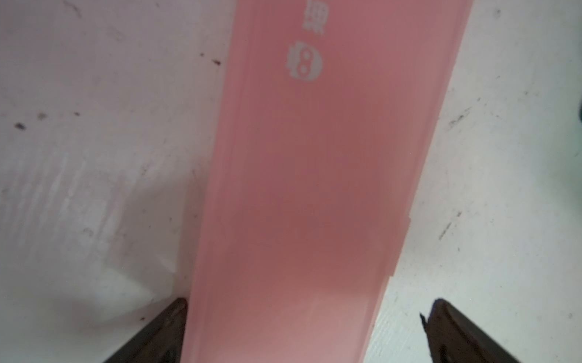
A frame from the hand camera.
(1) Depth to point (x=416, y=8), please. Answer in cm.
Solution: Looks like 8.9 cm.
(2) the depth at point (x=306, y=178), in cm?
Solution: Maybe 9.5 cm.
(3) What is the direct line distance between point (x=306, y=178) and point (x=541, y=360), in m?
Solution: Roughly 0.242 m.
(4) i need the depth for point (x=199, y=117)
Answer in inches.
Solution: 3.3 in from the camera.
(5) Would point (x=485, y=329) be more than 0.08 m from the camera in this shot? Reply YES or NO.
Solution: YES
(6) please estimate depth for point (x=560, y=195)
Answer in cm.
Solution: Roughly 13.6 cm from the viewpoint.
